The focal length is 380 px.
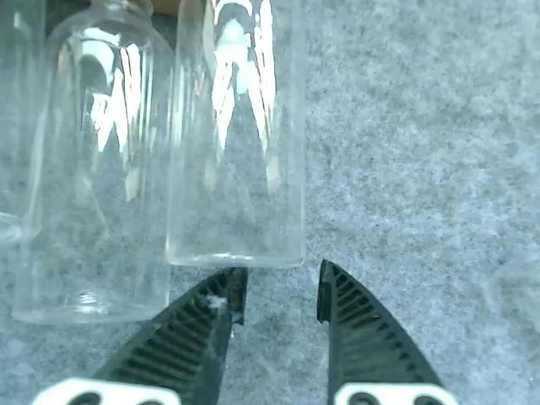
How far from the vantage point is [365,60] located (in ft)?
0.485

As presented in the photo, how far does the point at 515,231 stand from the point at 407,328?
0.053m

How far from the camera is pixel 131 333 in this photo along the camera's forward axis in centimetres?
13.2

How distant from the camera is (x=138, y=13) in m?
0.144

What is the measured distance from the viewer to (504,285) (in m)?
0.136

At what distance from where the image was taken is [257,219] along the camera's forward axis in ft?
0.454

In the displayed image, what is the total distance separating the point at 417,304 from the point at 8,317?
143mm

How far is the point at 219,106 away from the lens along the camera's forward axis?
0.473 ft

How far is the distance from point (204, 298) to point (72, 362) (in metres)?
0.064

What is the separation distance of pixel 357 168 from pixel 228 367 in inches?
3.32

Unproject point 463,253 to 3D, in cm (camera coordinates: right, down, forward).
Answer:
(6.6, 1.8, 13.8)

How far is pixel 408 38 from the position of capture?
149 millimetres

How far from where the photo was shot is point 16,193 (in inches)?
5.47

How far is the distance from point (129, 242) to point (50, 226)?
0.096 ft

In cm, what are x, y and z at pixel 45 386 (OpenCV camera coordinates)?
(-8.0, 6.3, 12.9)

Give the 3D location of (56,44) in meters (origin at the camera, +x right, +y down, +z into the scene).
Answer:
(-0.087, -0.062, 0.148)

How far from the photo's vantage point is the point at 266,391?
0.426 ft

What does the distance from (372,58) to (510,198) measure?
7.4 cm
